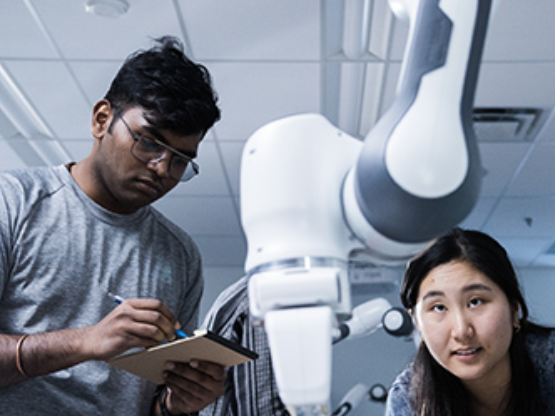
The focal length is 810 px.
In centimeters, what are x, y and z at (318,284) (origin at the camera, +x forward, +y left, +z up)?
(42, -2, -4)

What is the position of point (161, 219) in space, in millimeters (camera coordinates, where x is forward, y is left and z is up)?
(1496, 215, -22)

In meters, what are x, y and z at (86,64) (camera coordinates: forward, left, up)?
(3.71, 0.86, 0.65)

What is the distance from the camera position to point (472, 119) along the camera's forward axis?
0.42m

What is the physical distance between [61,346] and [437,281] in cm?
77

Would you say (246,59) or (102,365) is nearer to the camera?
(102,365)

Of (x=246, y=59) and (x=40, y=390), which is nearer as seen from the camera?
(x=40, y=390)

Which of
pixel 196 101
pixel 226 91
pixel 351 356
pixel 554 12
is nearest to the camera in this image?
pixel 196 101

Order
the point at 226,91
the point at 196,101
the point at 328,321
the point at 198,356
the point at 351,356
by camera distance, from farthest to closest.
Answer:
1. the point at 351,356
2. the point at 226,91
3. the point at 196,101
4. the point at 198,356
5. the point at 328,321

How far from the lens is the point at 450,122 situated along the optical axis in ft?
1.31

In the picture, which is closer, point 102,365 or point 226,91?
point 102,365

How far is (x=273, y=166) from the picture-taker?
0.45 metres

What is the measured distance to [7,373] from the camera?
1.11m

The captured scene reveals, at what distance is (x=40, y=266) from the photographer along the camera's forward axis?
50.2 inches

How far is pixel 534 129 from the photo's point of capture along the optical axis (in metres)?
4.25

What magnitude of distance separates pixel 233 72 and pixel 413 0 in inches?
132

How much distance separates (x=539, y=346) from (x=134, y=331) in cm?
90

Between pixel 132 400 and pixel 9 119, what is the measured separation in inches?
132

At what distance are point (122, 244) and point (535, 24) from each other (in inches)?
97.1

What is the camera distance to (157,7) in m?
3.27

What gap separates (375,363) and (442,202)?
6.47 metres

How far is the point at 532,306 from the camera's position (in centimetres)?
684

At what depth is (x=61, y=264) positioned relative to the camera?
1291mm
